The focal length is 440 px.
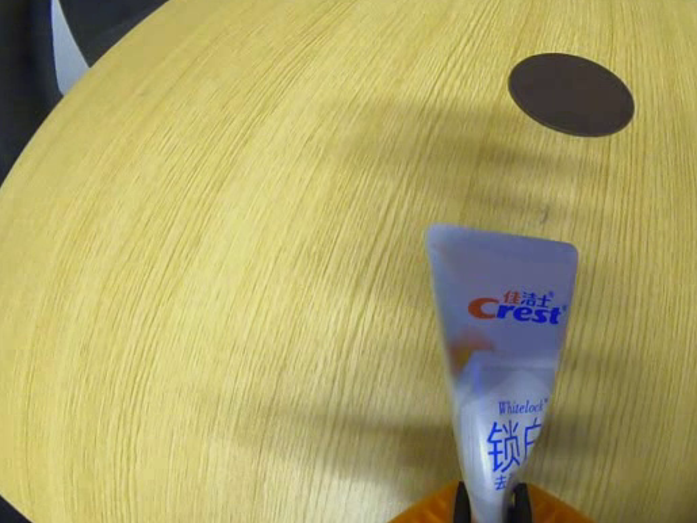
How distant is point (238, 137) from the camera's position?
299 millimetres

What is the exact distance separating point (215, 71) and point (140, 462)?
33.9cm

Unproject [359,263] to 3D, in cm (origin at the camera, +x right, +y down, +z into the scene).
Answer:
(0.6, 0.1, 24.4)

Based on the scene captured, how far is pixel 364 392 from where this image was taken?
8.58 inches

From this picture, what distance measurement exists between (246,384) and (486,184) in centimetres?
19.1

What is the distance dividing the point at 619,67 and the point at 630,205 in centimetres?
15.7

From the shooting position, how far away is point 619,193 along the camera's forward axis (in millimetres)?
229

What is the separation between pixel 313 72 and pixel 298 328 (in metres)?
0.217

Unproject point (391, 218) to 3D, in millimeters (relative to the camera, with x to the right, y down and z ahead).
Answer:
(24, -28, 250)

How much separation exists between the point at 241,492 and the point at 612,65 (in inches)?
17.03

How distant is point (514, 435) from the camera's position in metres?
0.111

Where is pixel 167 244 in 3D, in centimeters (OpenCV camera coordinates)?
(-12.6, -1.6, 27.9)

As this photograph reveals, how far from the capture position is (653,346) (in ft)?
0.629

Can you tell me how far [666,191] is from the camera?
0.223 m

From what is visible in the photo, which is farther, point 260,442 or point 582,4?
point 582,4

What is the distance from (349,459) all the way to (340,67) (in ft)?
0.989

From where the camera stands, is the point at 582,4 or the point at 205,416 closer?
the point at 205,416

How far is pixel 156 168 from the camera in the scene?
308mm

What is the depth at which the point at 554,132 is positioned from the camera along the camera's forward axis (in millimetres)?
253

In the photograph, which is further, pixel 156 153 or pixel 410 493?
pixel 156 153

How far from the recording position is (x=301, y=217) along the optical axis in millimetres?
263
